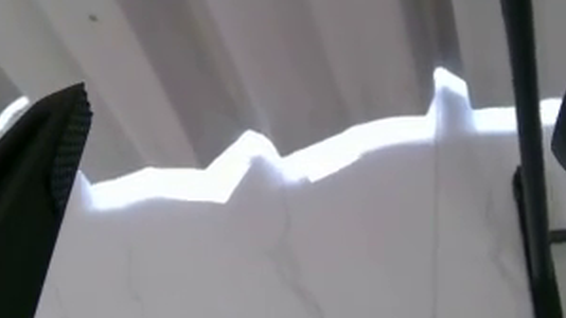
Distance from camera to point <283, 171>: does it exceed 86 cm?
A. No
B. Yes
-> B
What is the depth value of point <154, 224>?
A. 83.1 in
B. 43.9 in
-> B
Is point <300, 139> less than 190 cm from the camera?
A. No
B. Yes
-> B
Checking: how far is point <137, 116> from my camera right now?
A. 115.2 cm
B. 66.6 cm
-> A
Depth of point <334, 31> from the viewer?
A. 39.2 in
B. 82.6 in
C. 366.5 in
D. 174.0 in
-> A
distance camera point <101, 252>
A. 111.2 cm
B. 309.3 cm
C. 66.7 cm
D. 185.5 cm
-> A
